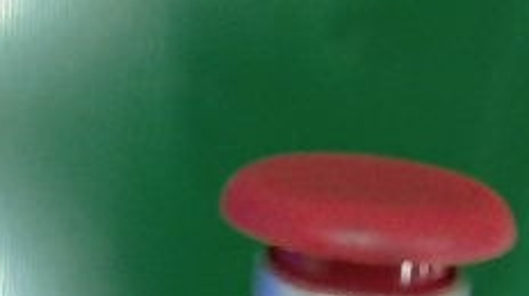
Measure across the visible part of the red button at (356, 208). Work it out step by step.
True size: about 3.8 cm
Endpoints: (222, 195), (514, 224)
Size in pixels = sqrt((514 - 222)^2 + (224 - 195)^2) = 293 px
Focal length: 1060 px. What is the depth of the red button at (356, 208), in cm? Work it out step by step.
Distance = focal length * true size / size in pixels = 1060 * 3.8 / 293 = 13.7 cm
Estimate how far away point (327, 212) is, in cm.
13.3
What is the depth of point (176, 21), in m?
0.208
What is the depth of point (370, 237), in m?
0.130
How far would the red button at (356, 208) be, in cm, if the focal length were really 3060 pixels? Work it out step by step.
Distance = focal length * true size / size in pixels = 3060 * 3.8 / 293 = 39.7 cm
